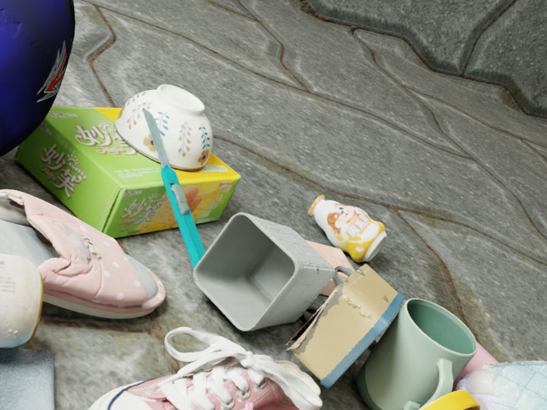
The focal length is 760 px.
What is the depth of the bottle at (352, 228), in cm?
103.7
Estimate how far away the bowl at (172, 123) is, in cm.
85.6
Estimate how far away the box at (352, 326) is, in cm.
73.0
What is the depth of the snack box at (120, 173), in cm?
86.8
